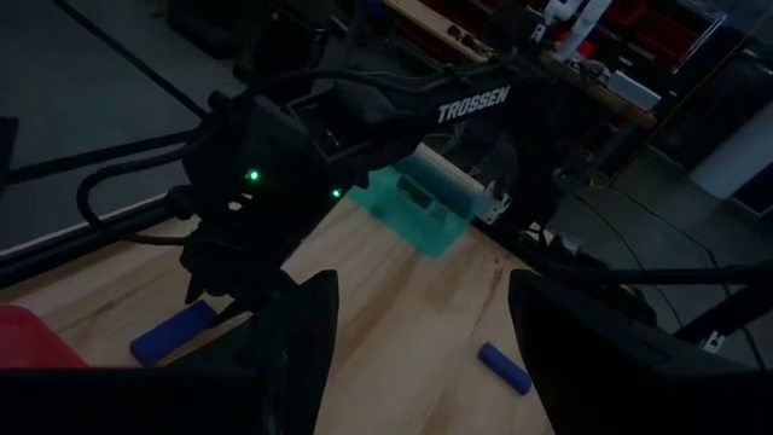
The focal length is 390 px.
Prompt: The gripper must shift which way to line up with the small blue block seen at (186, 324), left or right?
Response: left

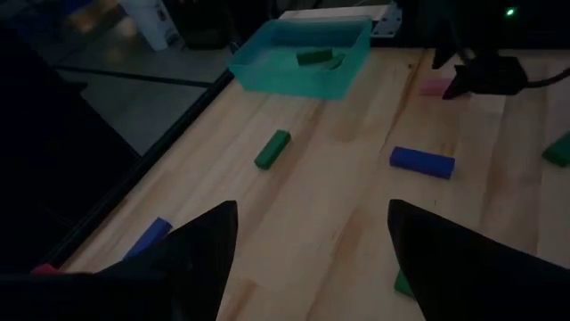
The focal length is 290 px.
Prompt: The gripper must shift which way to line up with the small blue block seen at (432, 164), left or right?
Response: right

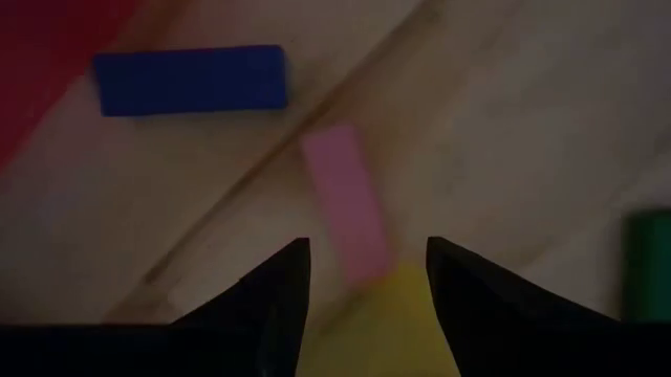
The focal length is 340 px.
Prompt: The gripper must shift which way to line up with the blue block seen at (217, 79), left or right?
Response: left

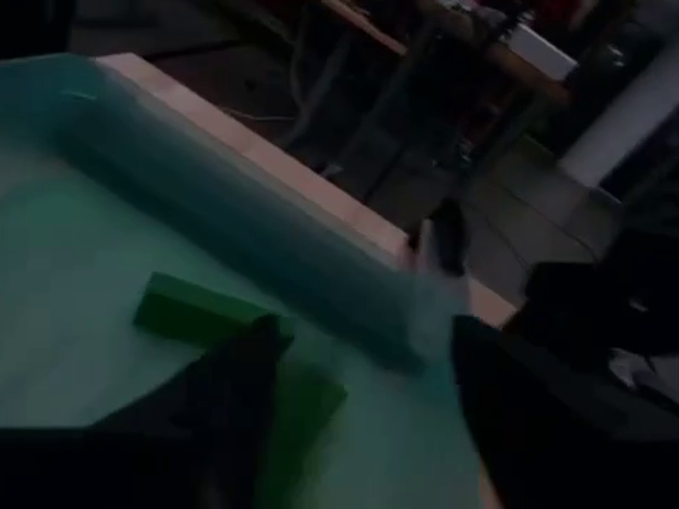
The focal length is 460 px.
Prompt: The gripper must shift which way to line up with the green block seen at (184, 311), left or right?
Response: left

